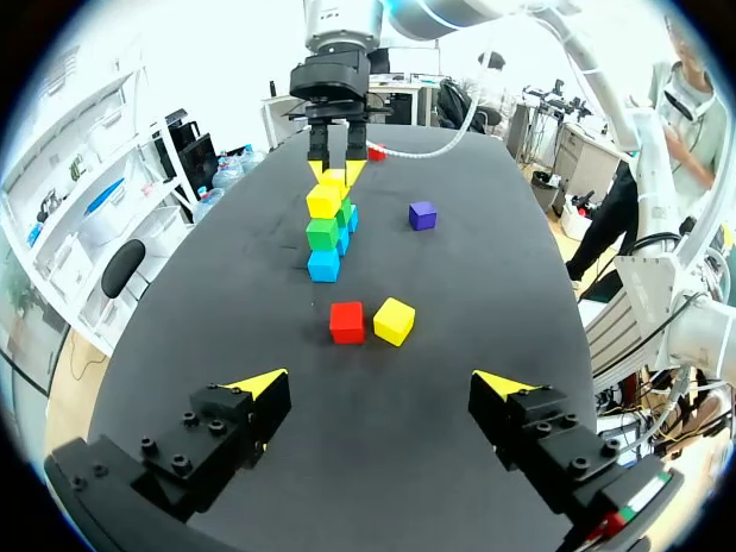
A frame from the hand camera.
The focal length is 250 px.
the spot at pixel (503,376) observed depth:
211mm.
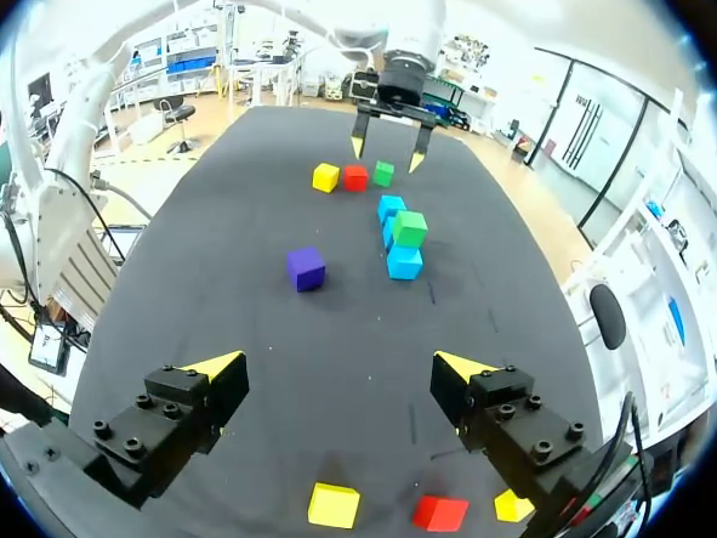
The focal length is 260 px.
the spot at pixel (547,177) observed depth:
3448mm.
